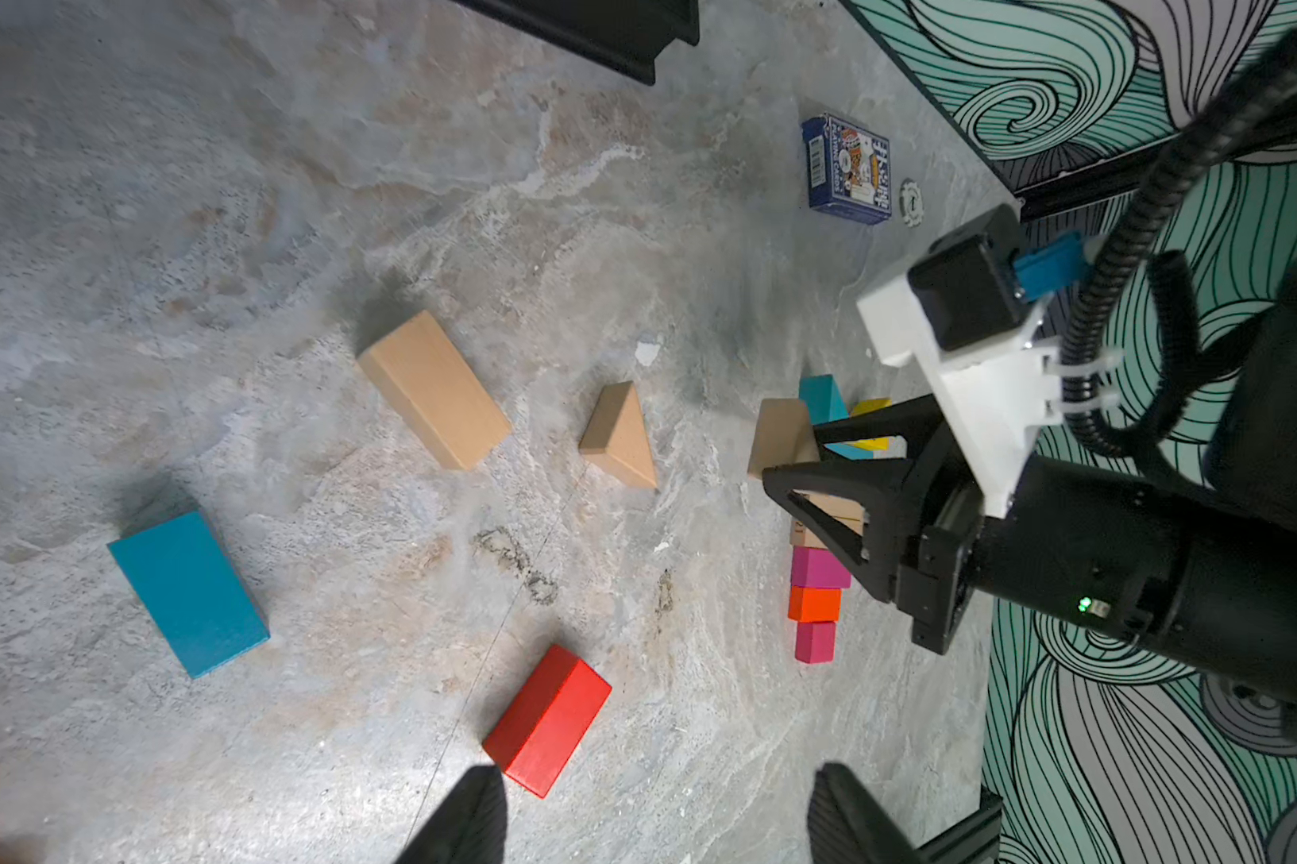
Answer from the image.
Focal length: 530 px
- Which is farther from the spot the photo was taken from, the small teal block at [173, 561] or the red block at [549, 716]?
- the red block
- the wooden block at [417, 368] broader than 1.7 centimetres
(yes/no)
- yes
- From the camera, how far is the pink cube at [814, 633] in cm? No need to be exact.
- around 41 centimetres
